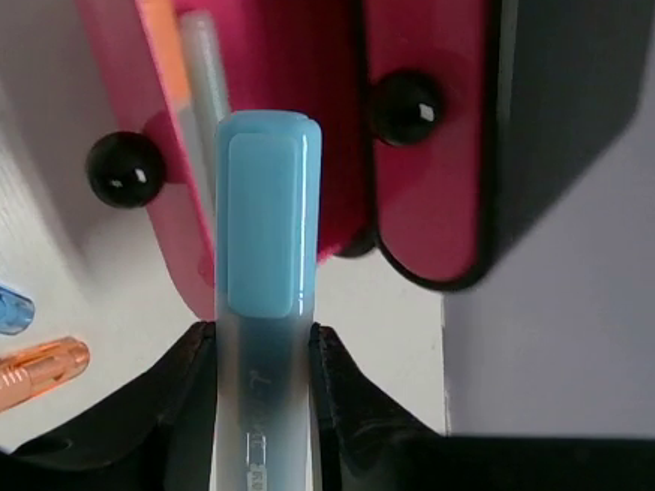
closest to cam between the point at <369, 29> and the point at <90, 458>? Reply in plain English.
I'd say the point at <90, 458>.
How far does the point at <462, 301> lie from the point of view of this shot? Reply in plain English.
Around 27.8 in.
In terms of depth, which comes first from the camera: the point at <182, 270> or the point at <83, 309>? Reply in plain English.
The point at <182, 270>, by the look of it.
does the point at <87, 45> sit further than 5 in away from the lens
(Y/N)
Y
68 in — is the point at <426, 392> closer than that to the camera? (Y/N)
Y
